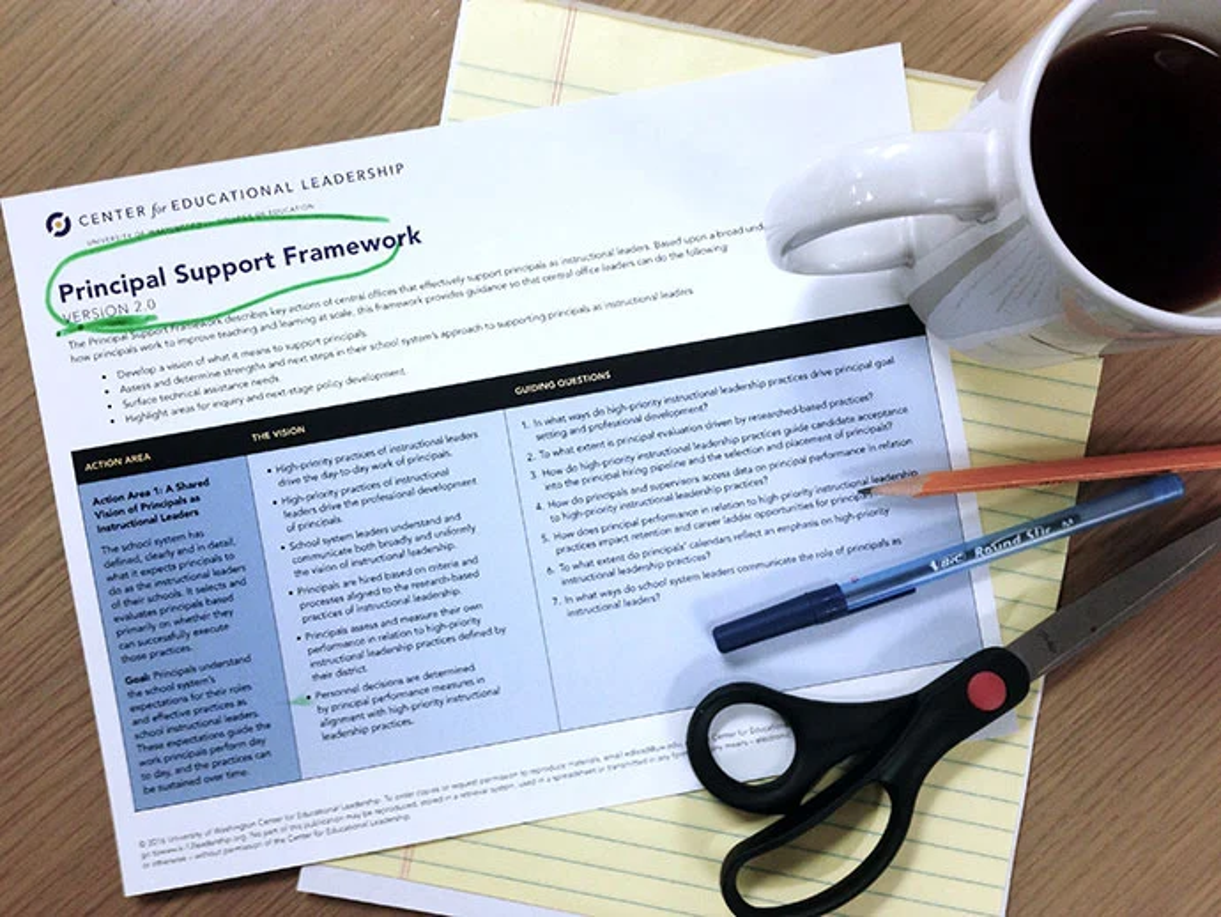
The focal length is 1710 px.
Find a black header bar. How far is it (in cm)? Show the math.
Position in the image: (491, 392)
Endpoints: (73, 462), (915, 321)
Span in pixels = sqrt((915 - 73)^2 + (462 - 321)^2) = 854 px
Actual span: about 23.5 cm
Depth = focal length * actual span / span in pixels = 1710 * 23.5 / 854 = 47.1 cm
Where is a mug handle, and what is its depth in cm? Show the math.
Position in the image: (876, 197)
Endpoints: (767, 243), (997, 154)
Span in pixels = sqrt((997 - 767)^2 + (243 - 154)^2) = 247 px
Actual span: about 5.5 cm
Depth = focal length * actual span / span in pixels = 1710 * 5.5 / 247 = 38.1 cm
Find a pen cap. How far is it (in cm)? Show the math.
Position in the image: (781, 618)
Endpoints: (714, 639), (844, 599)
Span in pixels = sqrt((844 - 714)^2 + (639 - 599)^2) = 136 px
Actual span: about 3.7 cm
Depth = focal length * actual span / span in pixels = 1710 * 3.7 / 136 = 46.5 cm
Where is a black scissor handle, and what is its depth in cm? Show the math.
Position in the image: (809, 737)
Endpoints: (691, 762), (910, 714)
Span in pixels = sqrt((910 - 691)^2 + (762 - 714)^2) = 224 px
Actual span: about 6.1 cm
Depth = focal length * actual span / span in pixels = 1710 * 6.1 / 224 = 46.6 cm
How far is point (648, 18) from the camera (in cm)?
47.2
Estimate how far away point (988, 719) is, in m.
0.46
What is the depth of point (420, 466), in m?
0.47
